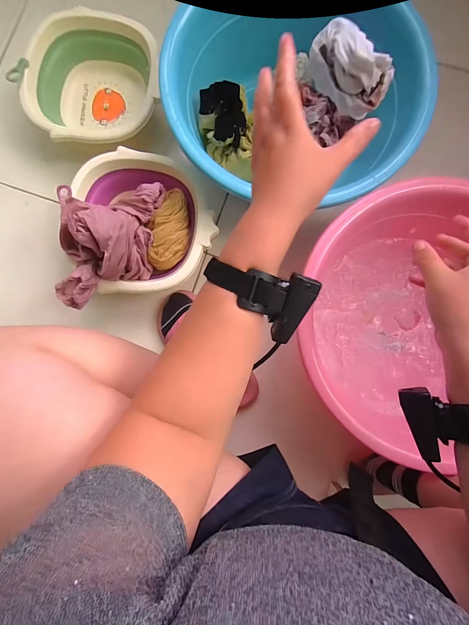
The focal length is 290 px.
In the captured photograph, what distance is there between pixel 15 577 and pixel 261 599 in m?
0.114

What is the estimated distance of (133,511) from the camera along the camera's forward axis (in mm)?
169

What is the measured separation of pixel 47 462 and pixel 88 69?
30.84 inches

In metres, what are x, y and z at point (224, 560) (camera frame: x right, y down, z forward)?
(-0.006, 0.137, 0.162)

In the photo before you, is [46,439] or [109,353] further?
[109,353]

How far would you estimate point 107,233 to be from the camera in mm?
461

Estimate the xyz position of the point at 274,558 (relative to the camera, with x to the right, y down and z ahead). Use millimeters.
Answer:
(23, 142, 169)

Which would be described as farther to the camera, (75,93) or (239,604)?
(75,93)

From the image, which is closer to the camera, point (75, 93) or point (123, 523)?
point (123, 523)

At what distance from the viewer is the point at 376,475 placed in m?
0.530

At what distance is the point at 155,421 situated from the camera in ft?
0.763

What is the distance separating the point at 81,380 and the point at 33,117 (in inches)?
22.80

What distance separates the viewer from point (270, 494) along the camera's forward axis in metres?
0.327

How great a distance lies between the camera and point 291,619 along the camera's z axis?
5.26 inches

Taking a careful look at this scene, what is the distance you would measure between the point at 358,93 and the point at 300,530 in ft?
1.700

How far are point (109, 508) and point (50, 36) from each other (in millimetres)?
815

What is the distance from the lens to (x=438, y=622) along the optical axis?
156 mm

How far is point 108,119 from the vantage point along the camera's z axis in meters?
0.645

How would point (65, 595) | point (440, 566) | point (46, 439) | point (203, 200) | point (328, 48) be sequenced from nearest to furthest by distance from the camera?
1. point (65, 595)
2. point (46, 439)
3. point (440, 566)
4. point (328, 48)
5. point (203, 200)

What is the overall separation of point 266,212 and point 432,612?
0.919ft

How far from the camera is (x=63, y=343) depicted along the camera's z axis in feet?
0.884

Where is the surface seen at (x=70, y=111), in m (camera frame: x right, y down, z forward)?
(-0.355, -0.435, 0.634)

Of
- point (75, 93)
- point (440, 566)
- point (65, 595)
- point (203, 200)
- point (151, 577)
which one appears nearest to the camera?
point (65, 595)
